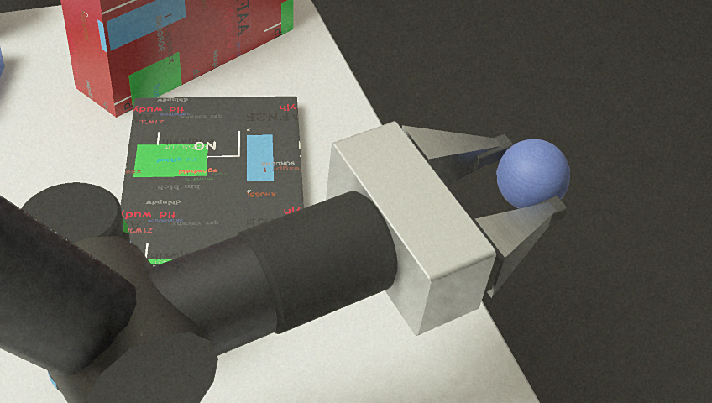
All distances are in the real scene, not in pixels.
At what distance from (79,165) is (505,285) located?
4.061 feet

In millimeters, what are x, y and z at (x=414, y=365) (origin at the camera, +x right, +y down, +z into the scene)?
(39, 109, 684)

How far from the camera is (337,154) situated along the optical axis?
53.3cm

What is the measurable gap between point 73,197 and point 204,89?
332 mm

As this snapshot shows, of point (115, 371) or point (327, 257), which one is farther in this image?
point (327, 257)

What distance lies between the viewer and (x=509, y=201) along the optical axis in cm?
56.3

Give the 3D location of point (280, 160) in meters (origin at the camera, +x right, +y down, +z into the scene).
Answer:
(-0.060, -0.032, 0.816)

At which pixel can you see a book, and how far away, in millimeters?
[208,170], 803 millimeters

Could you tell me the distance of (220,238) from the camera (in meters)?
0.747

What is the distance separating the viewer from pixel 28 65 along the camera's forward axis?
3.035 ft

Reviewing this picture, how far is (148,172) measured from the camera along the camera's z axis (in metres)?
0.798

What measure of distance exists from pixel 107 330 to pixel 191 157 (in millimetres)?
395

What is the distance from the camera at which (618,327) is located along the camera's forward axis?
187.1 centimetres

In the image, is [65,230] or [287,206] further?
[287,206]

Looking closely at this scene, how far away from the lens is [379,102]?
2360 millimetres

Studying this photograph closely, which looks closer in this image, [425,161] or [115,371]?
[115,371]

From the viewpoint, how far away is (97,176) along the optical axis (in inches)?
32.06

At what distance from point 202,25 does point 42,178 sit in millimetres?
194
